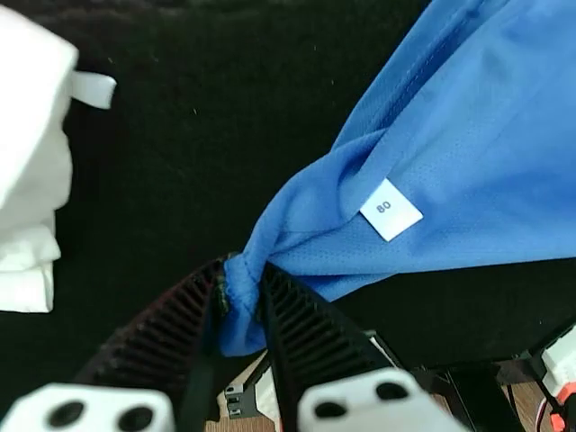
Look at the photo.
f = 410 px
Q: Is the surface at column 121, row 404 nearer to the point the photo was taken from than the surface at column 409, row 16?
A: yes
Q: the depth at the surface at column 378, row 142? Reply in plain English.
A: Roughly 15.4 cm.
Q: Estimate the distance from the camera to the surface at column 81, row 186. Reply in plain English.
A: Roughly 19.7 cm.
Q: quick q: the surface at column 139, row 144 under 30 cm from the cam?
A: yes
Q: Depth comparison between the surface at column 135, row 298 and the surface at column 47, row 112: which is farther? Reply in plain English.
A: The surface at column 135, row 298 is the more distant one.
